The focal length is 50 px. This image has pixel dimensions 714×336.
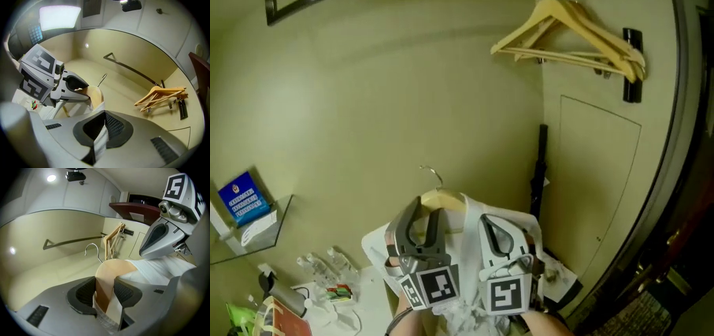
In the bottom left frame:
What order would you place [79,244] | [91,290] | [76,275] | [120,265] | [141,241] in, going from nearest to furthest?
1. [91,290]
2. [120,265]
3. [76,275]
4. [141,241]
5. [79,244]

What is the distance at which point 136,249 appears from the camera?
58.2 cm

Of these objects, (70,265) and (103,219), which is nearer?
(70,265)

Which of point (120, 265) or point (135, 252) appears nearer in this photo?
point (120, 265)

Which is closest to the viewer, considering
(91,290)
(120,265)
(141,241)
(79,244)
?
(91,290)

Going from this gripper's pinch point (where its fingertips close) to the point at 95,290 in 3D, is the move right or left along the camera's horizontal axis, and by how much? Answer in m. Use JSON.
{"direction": "left", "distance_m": 0.027}

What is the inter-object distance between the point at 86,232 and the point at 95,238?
191mm

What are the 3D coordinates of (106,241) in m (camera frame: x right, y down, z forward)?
(0.019, -0.124, 0.599)

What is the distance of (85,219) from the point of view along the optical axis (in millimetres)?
528

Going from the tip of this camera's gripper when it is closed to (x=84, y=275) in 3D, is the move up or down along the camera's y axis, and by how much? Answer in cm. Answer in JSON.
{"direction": "down", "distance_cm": 18.3}

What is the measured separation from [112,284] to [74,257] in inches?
26.76

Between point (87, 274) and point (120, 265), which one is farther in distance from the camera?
point (87, 274)

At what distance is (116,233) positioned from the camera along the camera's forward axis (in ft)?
1.760

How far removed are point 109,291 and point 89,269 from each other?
484mm

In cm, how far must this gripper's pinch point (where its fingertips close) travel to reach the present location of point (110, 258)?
60.8

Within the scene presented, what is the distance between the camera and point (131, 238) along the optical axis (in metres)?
0.601

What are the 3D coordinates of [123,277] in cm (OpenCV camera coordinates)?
(4.5, 6.1, 10.5)

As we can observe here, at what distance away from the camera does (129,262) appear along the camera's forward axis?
0.115 meters

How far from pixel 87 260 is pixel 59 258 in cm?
38.3

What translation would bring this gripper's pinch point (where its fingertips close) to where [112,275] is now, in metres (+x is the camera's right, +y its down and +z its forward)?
(0.008, -0.002, -0.012)

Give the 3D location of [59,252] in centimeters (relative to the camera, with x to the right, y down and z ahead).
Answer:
(-55.5, 0.9, 48.8)

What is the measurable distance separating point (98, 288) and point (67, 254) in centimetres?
69.9

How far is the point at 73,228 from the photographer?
0.488 metres

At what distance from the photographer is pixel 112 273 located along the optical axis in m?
0.100

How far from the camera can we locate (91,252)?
790 mm

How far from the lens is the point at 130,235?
1.972 feet

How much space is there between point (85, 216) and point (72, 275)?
0.671 m
